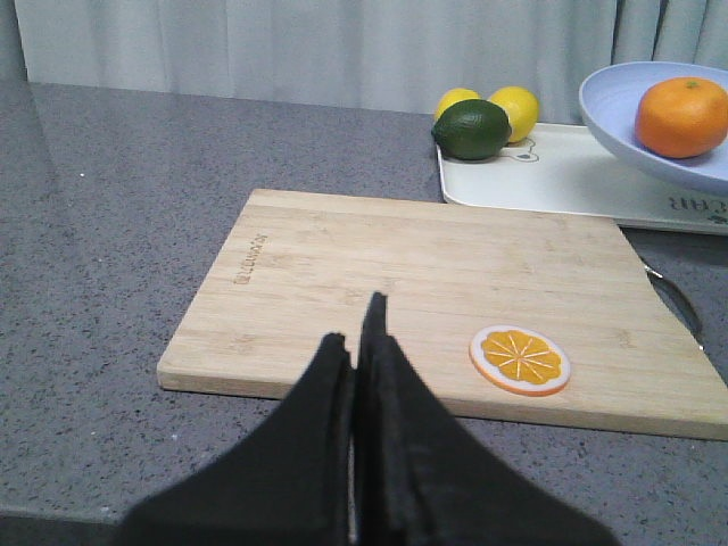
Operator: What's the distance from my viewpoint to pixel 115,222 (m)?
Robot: Its depth is about 0.481 metres.
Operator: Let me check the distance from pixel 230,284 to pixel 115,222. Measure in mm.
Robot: Straight line: 162 millimetres.
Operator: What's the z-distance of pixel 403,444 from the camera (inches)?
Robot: Depth: 3.0 inches.
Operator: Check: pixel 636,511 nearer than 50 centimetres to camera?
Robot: Yes.
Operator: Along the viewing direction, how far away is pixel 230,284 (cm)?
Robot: Looks like 38.4 centimetres.
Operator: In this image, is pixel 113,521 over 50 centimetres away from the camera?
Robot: No.
